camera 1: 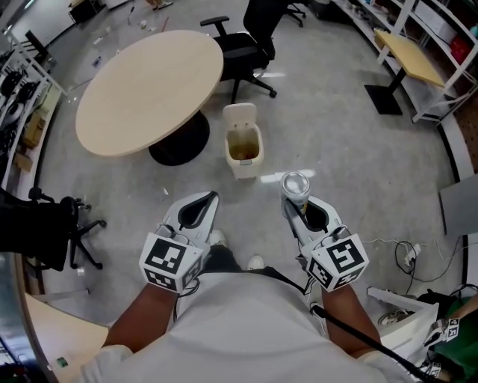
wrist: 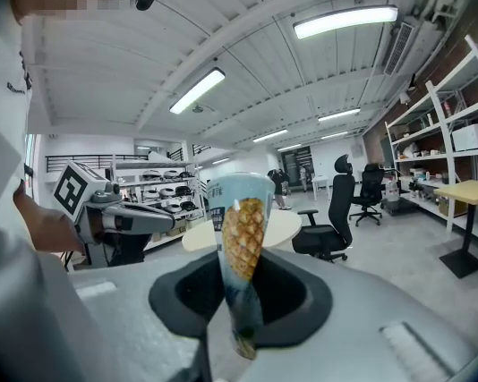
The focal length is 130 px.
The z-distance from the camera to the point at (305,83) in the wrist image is 2.00 metres.
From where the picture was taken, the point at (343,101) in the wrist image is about 2.63 metres away.
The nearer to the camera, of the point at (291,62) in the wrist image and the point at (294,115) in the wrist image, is the point at (291,62) in the wrist image.
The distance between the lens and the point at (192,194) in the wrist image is 3.12 metres.
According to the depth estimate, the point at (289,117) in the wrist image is 3.58 metres from the camera.
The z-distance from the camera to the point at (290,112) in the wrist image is 3.23 metres.
